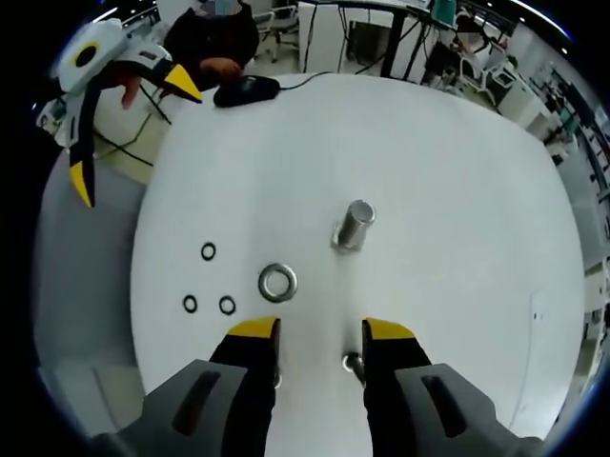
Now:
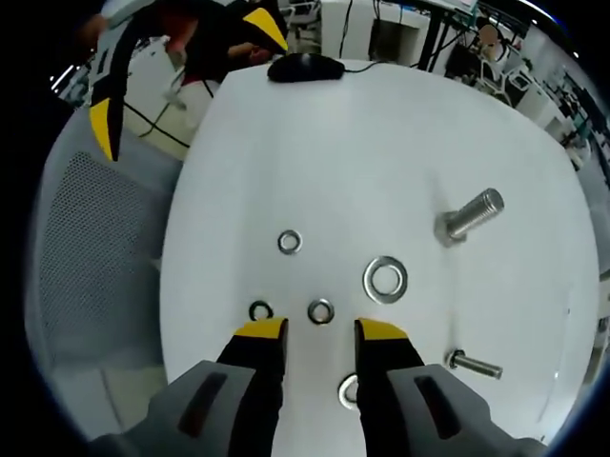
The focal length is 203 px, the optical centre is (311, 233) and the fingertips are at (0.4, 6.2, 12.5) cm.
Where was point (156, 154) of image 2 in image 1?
[125, 181]
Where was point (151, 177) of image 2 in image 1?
[122, 201]
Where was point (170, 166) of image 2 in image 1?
[136, 189]
